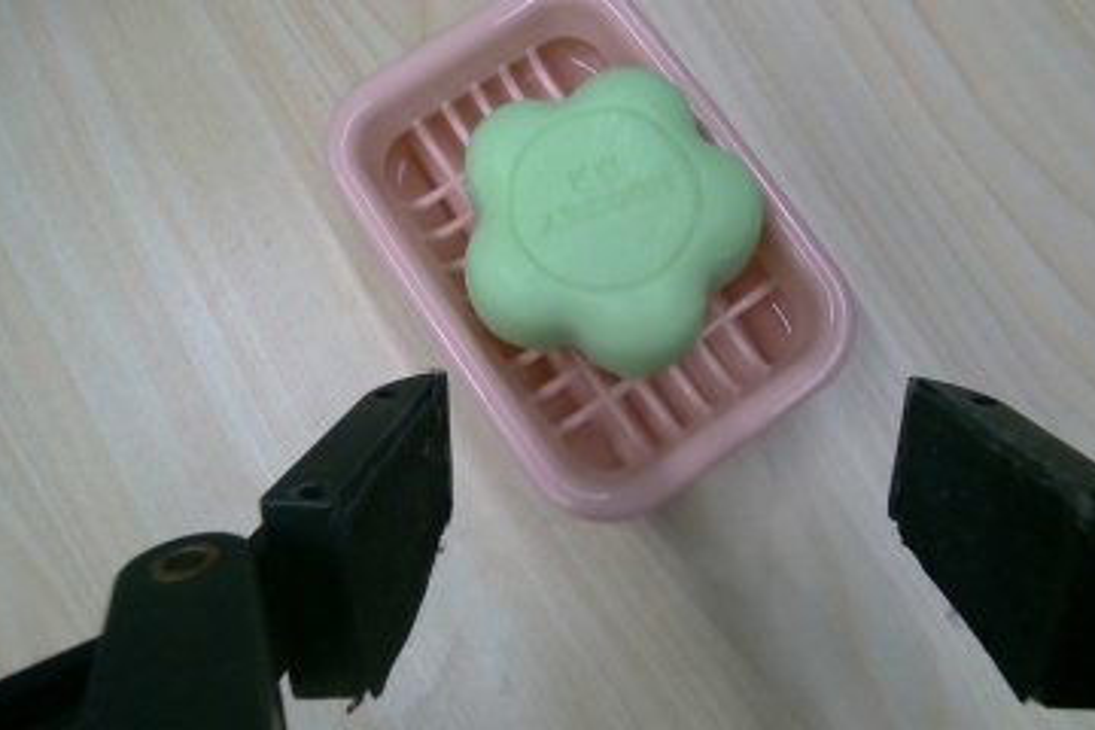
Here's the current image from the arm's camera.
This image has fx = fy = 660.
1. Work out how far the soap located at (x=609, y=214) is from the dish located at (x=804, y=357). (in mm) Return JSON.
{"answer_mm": 54}
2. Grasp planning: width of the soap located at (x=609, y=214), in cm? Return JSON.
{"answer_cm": 5.8}
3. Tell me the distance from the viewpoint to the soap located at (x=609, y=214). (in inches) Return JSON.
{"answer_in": 5.0}
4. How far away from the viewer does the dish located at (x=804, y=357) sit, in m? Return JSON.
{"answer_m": 0.145}
